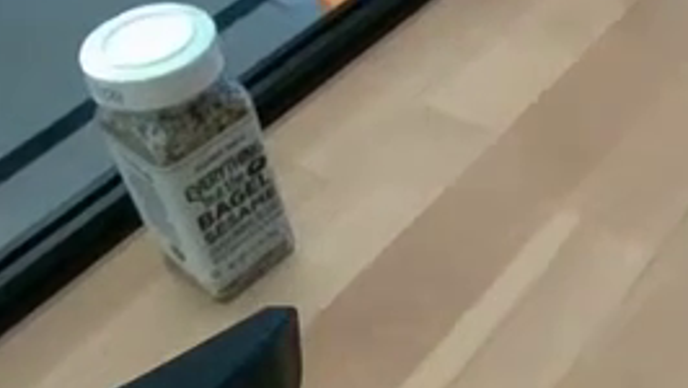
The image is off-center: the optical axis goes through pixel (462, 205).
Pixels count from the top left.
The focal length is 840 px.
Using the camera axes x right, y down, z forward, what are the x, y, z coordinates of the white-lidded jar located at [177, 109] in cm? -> [-9.5, -3.2, 27.8]
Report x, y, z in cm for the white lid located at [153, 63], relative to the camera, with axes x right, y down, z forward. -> [-9.9, -4.5, 26.7]
